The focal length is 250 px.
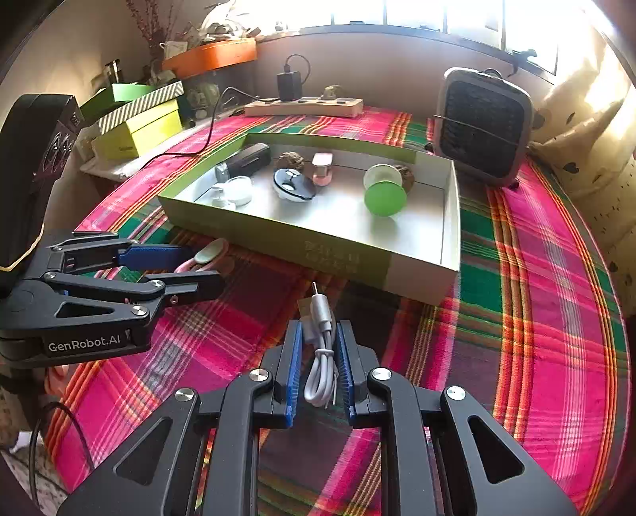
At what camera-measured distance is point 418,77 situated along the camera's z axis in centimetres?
39.2

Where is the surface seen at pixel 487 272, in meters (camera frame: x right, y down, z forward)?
(0.129, 0.005, 0.152)

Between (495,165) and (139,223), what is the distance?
40.9cm

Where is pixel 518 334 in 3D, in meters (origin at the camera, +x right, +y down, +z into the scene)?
(0.136, 0.046, 0.117)

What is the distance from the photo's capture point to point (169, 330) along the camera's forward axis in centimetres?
13.9

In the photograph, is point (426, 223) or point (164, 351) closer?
point (164, 351)

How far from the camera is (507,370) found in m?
0.104

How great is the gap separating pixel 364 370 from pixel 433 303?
0.078 meters

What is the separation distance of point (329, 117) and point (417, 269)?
388 mm

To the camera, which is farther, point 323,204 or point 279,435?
point 323,204

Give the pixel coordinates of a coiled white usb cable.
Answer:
[320, 349]

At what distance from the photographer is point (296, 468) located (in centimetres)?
8.7

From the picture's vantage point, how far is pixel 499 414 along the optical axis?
8.9cm

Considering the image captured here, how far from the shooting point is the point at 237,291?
15.7 centimetres

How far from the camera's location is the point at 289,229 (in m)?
0.140

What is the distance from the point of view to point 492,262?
0.516ft

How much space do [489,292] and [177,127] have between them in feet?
2.199

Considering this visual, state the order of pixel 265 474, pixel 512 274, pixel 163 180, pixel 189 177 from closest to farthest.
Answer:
1. pixel 265 474
2. pixel 512 274
3. pixel 189 177
4. pixel 163 180
